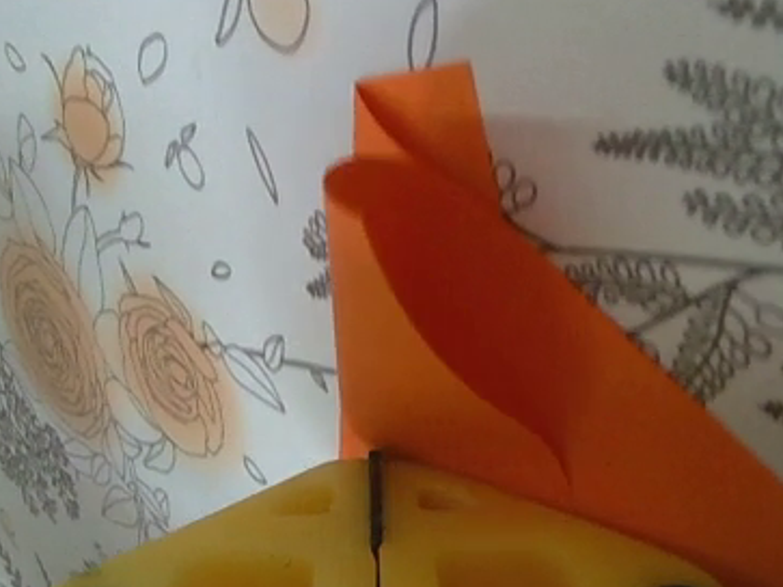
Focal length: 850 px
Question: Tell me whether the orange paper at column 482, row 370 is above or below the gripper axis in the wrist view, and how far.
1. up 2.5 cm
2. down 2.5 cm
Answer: 1.

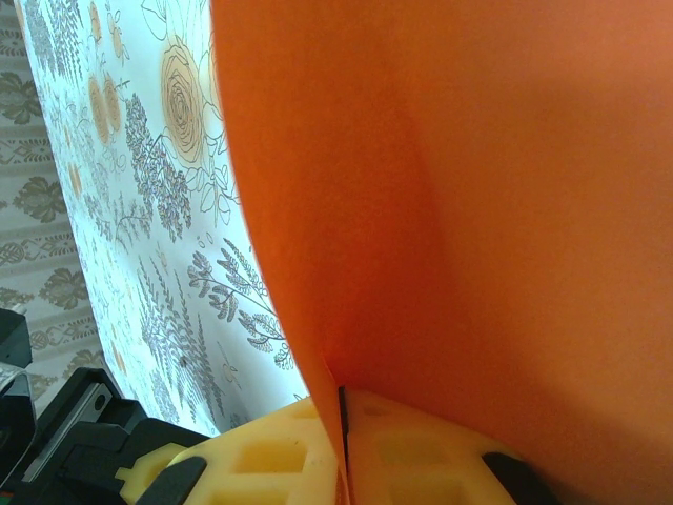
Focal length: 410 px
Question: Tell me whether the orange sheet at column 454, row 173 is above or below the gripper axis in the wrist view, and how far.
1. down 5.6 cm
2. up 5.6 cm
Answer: 2.

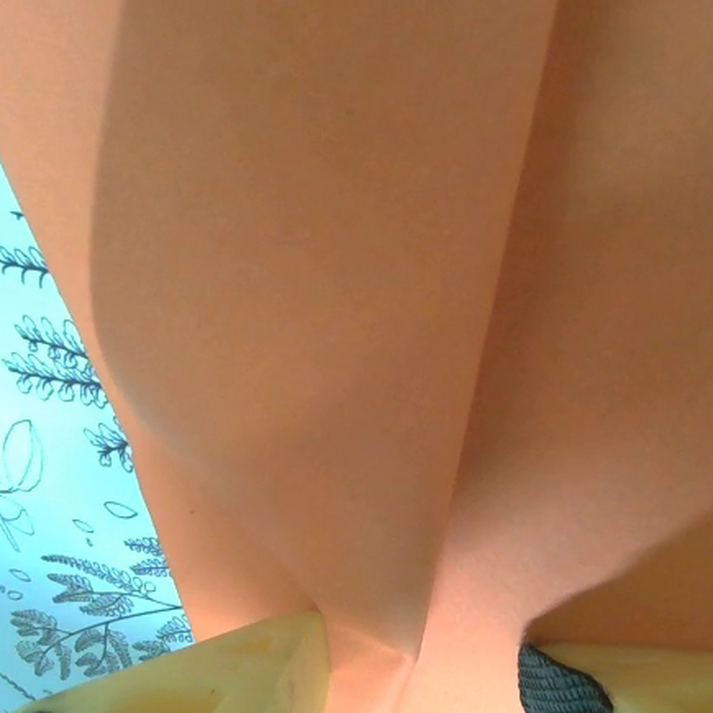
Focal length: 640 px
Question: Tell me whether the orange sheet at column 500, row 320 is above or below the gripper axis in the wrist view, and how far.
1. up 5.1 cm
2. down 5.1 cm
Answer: 1.

